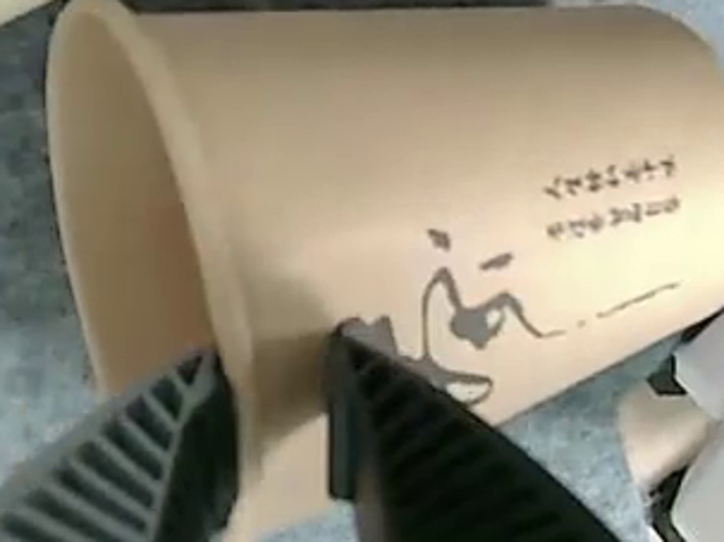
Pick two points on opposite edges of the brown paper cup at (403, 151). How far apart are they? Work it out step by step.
Physical size ≈ 11.9 cm
Edges: (82, 316), (664, 17)
Size in the image = sqrt((664 - 82)^2 + (316 - 17)^2) = 654 px
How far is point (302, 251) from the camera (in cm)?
14.0
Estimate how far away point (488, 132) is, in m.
0.161
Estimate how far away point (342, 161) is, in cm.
14.6
